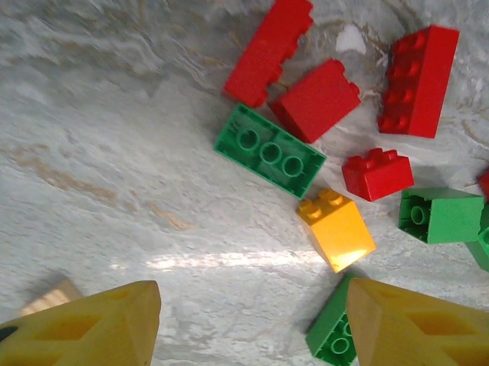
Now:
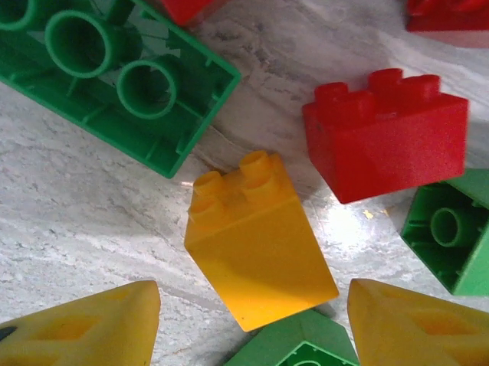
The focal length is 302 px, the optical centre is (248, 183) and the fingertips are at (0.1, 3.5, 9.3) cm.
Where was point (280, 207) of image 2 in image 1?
[347, 206]
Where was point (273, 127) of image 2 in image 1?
[329, 178]
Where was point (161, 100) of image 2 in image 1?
[297, 169]
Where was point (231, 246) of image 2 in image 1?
[329, 225]
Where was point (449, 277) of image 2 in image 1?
[424, 237]
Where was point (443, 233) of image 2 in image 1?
[416, 218]
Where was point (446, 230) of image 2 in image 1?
[418, 216]
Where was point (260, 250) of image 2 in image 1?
[341, 226]
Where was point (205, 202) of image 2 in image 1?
[313, 209]
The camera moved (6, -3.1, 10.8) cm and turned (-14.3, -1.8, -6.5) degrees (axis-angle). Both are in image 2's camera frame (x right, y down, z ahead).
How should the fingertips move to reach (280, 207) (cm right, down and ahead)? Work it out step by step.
Same point in image 1: (347, 206)
Lens distortion: small
With the camera's turn undone = (347, 206) rotated by (14.3, 1.8, 6.5) degrees = (359, 142)
Shift in x = 359 - 280 = 79 px
Pixels from centre = 359 - 248 = 111 px
Depth = (focal length * move right - pixels from centre * move ahead) / shift = (302 * 6 - 111 * 10.8) / 79 = (1812 - 1198.8) / 79 = 613.2 / 79 = 7.8 cm
Right of the camera = (x - centre x) * depth / focal length = (280 - 248) * 7.8 / 302 = 0.8 cm
Down from the camera = (y - centre y) * depth / focal length = (207 - 183) * 7.8 / 302 = 0.6 cm
Offset = (right, down, depth) - fingertips = (0.8, 0.6, 7.8) - (0.1, 3.5, 9.3) = (0.7, -2.9, -1.5) cm
Is that point where the fingertips would close? no
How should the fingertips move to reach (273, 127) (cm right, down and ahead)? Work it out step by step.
Same point in image 1: (329, 178)
Lens distortion: small
With the camera's turn undone = (329, 178) rotated by (14.3, 1.8, 6.5) degrees = (347, 111)
Shift in x = 347 - 273 = 74 px
Pixels from centre = 347 - 248 = 99 px
Depth = (focal length * move right - pixels from centre * move ahead) / shift = (302 * 6 - 99 * 10.8) / 74 = (1812 - 1069.2) / 74 = 742.8 / 74 = 10.0 cm
Right of the camera = (x - centre x) * depth / focal length = (273 - 248) * 10.0 / 302 = 0.8 cm
Down from the camera = (y - centre y) * depth / focal length = (127 - 183) * 10.0 / 302 = -1.9 cm
Offset = (right, down, depth) - fingertips = (0.8, -1.9, 10.0) - (0.1, 3.5, 9.3) = (0.7, -5.4, 0.7) cm
Is that point where the fingertips would close? no
